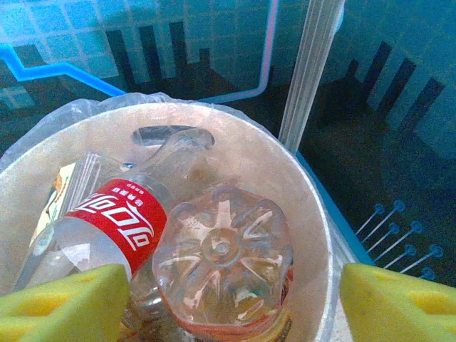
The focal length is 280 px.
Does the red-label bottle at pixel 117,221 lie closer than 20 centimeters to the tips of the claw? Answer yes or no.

Yes.

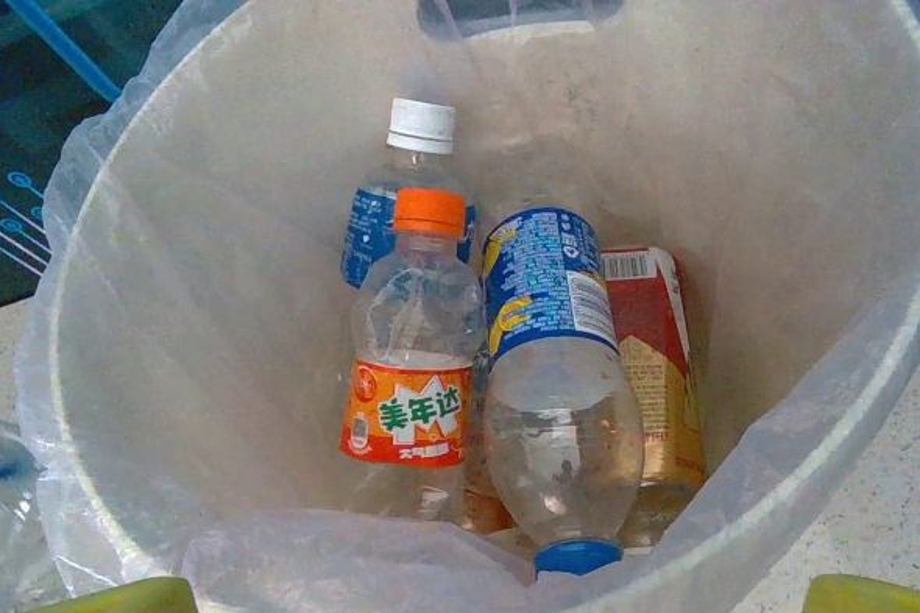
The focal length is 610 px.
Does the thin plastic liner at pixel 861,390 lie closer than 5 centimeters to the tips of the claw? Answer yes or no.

No.

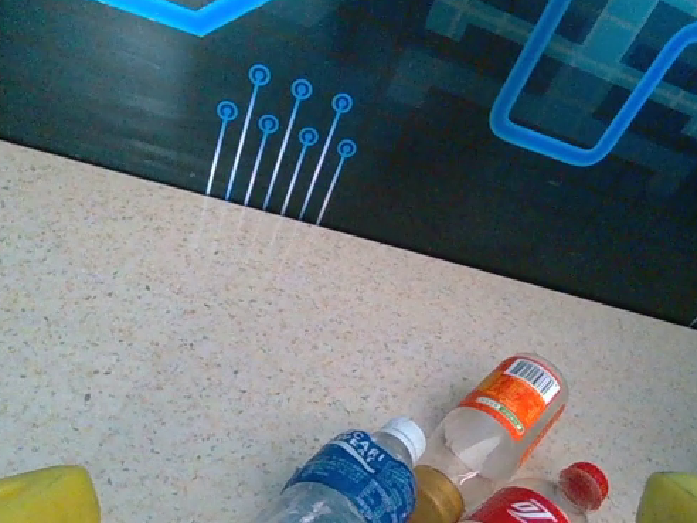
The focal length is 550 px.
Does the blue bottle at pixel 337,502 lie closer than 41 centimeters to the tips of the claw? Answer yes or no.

Yes.

